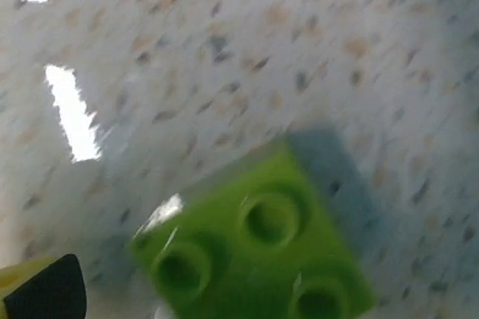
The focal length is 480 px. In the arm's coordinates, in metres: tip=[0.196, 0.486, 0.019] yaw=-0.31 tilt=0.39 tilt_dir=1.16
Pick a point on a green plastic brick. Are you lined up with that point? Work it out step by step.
Green plastic brick: at (256, 274)
Going straight down, the gripper lands at: (296, 280)
Error right in the picture ≈ -0.007 m
Error up in the picture ≈ 0.008 m
Picture right, in the arm's axes = (cos(yaw), sin(yaw)) = (cos(-0.31), sin(-0.31)) = (0.952, -0.305)
Picture up, in the arm's axes = (-sin(yaw), cos(yaw)) = (0.305, 0.952)
Move = error right * picture right + error up * picture up = -0.007 * (0.952, -0.305) + 0.008 * (0.305, 0.952) = (-0.004, 0.010) m
New position = tip + move = (0.196, 0.486) + (-0.004, 0.010) = (0.192, 0.496) m
Distance to move = sqrt((-0.004)^2 + 0.010^2) = 0.011 m
Lined up (within 0.02 m)? 0.011 < 0.02, so yes
